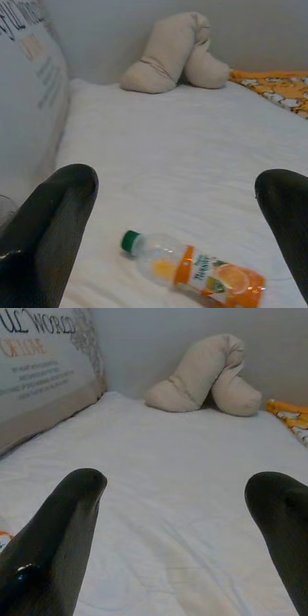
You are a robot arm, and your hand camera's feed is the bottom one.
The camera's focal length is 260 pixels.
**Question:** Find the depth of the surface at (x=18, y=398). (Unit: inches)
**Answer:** Roughly 24.5in from the viewpoint.

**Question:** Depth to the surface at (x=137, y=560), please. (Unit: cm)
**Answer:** I'd say 35.4cm.

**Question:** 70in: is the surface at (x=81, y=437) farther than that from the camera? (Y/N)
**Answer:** N

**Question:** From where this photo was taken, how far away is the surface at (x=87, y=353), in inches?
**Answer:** Close to 40.1in.

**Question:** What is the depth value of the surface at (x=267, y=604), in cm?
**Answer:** Around 30.3cm.

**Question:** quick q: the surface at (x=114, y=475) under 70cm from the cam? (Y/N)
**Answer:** Y

